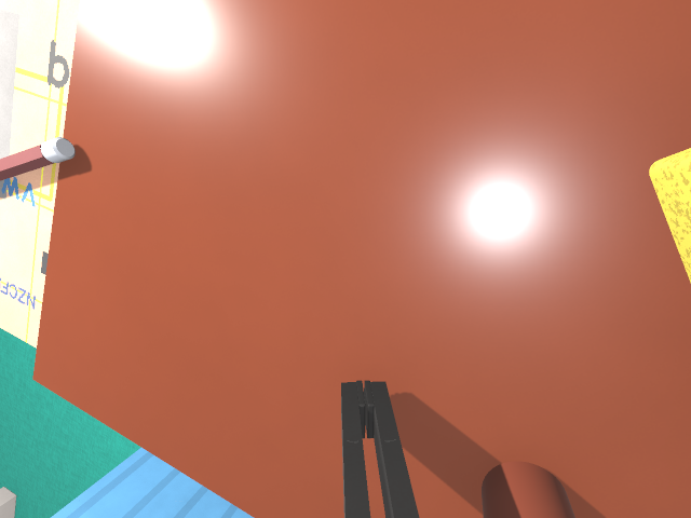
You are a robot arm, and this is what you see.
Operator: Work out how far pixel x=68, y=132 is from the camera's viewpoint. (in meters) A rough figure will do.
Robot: approximately 0.17 meters
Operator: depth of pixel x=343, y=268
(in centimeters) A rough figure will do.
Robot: approximately 14 centimeters
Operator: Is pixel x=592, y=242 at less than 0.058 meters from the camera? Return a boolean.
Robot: false
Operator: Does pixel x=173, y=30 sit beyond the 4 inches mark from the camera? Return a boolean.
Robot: true
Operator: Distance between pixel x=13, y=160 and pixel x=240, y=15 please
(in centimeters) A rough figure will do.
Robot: approximately 13 centimeters
